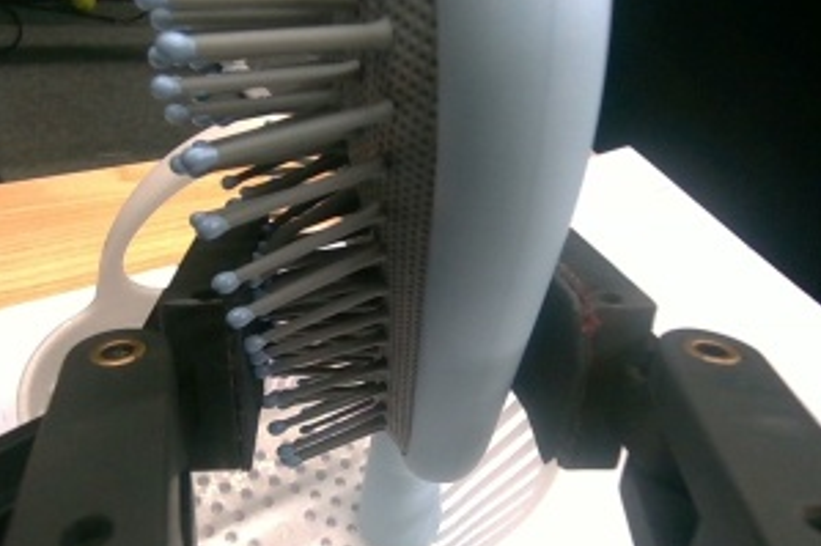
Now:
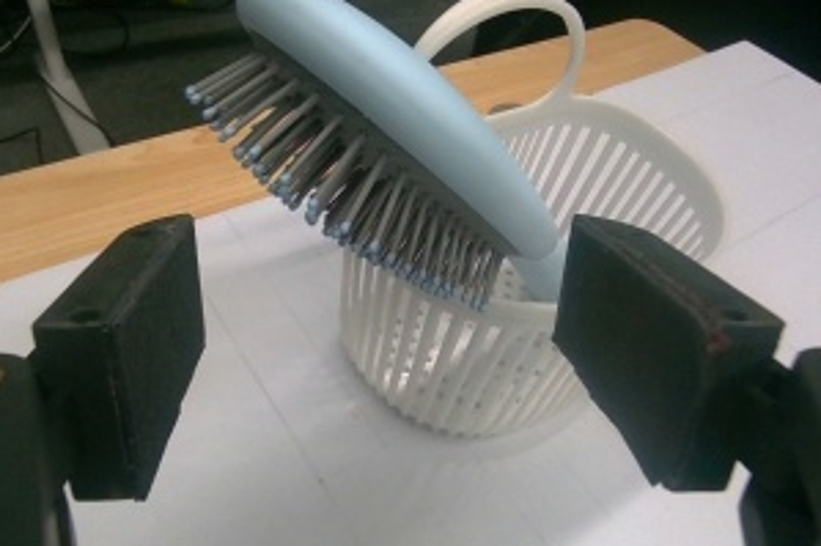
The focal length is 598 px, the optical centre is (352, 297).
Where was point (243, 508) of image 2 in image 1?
out of view
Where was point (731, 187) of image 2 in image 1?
hidden
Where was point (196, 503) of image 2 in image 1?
out of view
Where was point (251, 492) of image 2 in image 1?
out of view
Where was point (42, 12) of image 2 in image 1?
out of view
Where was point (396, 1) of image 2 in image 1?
hidden
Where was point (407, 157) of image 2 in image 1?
moved
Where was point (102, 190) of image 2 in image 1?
out of view
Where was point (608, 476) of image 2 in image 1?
out of view
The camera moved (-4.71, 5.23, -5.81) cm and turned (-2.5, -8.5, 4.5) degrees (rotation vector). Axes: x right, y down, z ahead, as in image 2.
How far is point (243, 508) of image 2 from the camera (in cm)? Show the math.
Same point in image 1: out of view, so can't triangulate
Estimated depth ~ 21.7 cm
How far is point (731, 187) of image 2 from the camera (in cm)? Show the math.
Same point in image 1: hidden, so can't triangulate
Estimated depth ~ 38.3 cm
